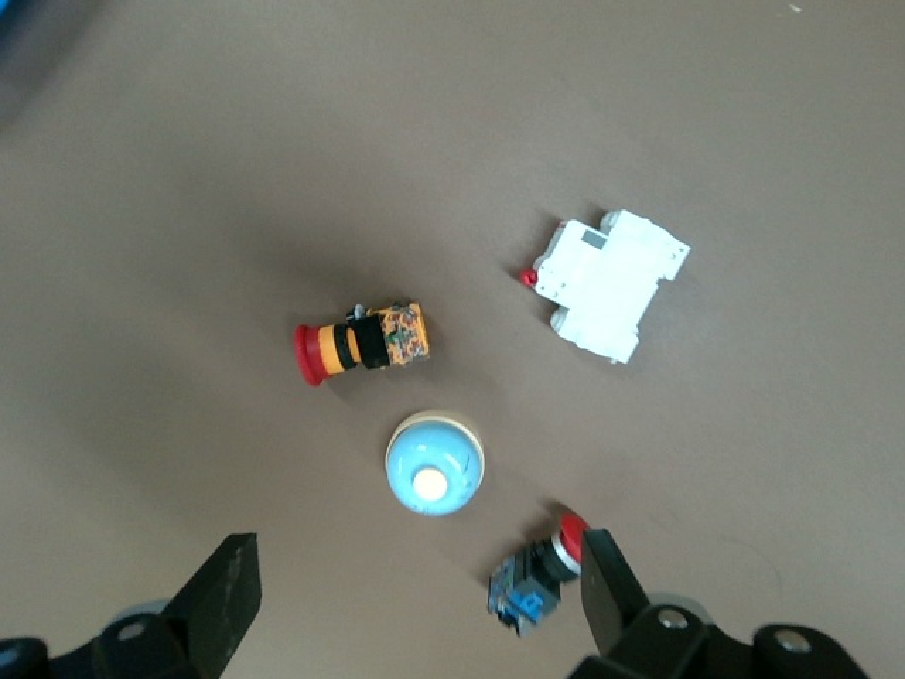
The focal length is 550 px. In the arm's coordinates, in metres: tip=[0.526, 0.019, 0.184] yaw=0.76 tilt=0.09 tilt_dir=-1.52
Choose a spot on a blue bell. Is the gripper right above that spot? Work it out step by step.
Blue bell: pixel (436, 463)
Going straight down, the gripper lands at: (452, 380)
Error right in the image ~ -0.009 m
Error up in the image ~ -0.041 m
Image right, in the arm's axes = (cos(yaw), sin(yaw)) = (cos(0.76), sin(0.76)) = (0.725, 0.689)
Image up, in the arm's axes = (-sin(yaw), cos(yaw)) = (-0.689, 0.725)
Move = error right * image right + error up * image up = -0.009 * (0.725, 0.689) + (-0.041) * (-0.689, 0.725) = (0.022, -0.036) m
New position = tip + move = (0.526, 0.019) + (0.022, -0.036) = (0.548, -0.017) m
Length of the move = sqrt(0.022**2 + (-0.036)**2) = 0.042 m
Lined up (within 0.02 m)? 0.042 >= 0.02, so no
